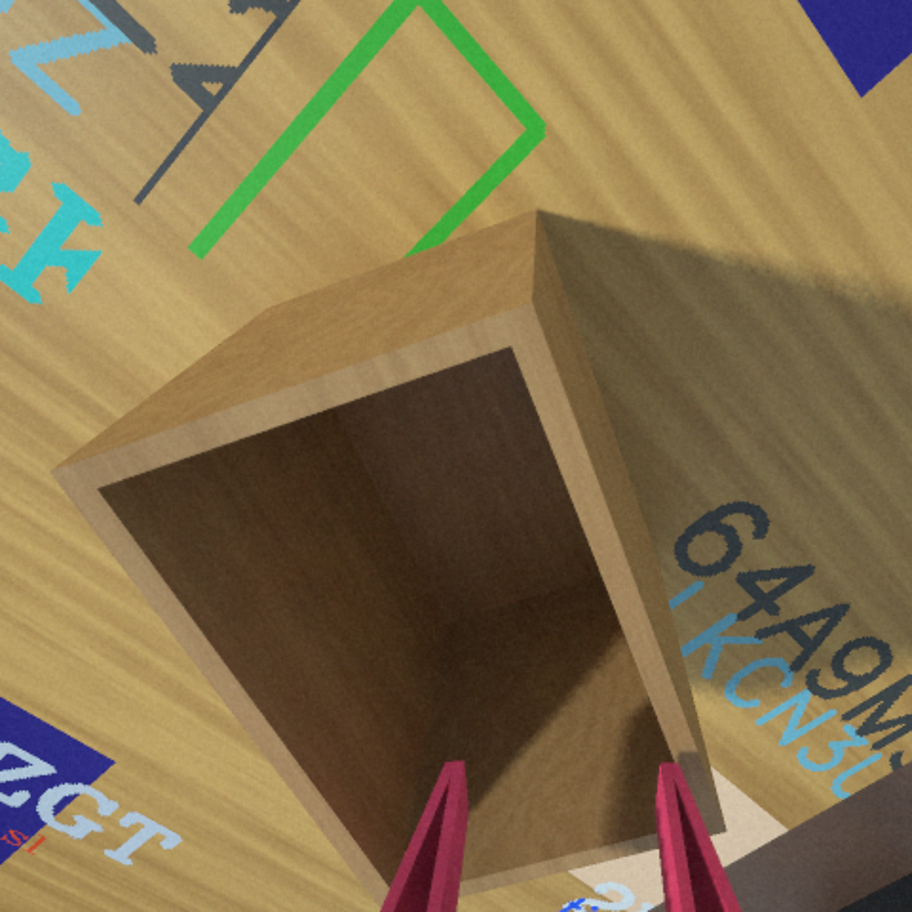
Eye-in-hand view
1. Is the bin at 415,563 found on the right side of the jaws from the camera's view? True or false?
False.
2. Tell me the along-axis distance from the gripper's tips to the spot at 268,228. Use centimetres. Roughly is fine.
About 8 centimetres.
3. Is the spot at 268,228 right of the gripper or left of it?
Looks like left.
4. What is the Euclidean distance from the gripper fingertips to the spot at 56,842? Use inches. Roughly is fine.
Around 9 inches, I'd say.
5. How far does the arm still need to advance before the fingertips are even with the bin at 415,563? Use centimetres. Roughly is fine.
Still 8 centimetres.
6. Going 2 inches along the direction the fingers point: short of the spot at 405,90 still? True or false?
True.
